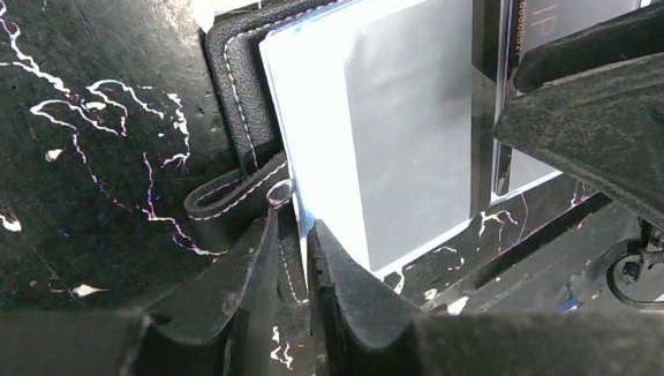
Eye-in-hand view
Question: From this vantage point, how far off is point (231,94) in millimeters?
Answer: 128 millimeters

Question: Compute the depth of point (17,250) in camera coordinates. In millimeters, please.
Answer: 120 millimeters

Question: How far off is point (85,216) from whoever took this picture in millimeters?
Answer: 124 millimeters

